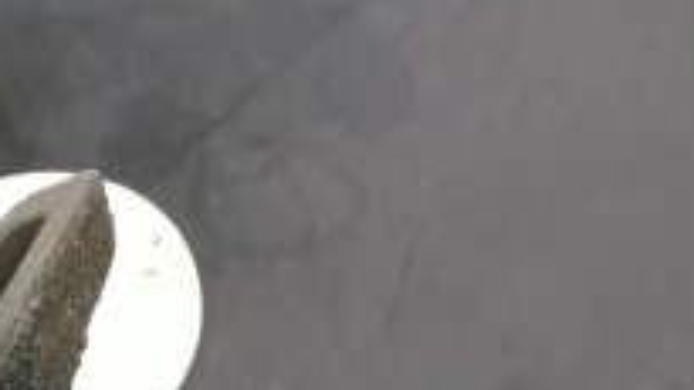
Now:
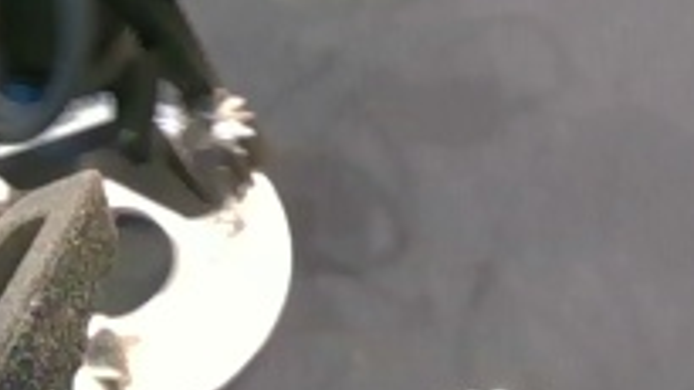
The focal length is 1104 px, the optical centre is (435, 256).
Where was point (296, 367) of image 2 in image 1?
out of view
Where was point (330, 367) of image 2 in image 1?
out of view
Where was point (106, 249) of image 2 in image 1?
on the gripper
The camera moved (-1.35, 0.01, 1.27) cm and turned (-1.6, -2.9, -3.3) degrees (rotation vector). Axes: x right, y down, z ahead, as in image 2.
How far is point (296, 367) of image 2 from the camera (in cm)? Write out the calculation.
Same point in image 1: out of view, so can't triangulate
Depth ≈ 42.5 cm
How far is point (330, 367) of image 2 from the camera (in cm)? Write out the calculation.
Same point in image 1: out of view, so can't triangulate
Depth ≈ 42.6 cm
